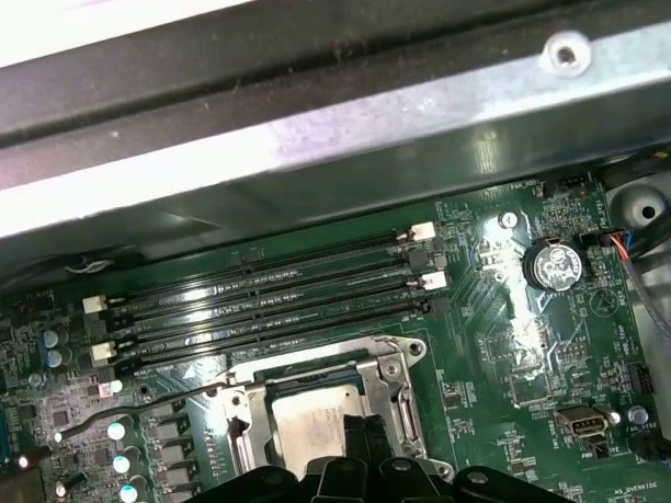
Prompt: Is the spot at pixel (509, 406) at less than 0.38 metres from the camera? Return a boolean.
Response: true

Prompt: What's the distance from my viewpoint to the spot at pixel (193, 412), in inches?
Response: Depth: 7.8 inches.

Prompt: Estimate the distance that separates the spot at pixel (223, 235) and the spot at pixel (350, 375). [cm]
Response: Somewhere around 8.3 centimetres.

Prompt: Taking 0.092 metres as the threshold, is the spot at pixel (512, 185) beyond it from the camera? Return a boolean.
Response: true

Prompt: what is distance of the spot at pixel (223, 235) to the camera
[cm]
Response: About 19.1 centimetres from the camera.

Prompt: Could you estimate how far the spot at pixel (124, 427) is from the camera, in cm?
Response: Roughly 19.1 centimetres.

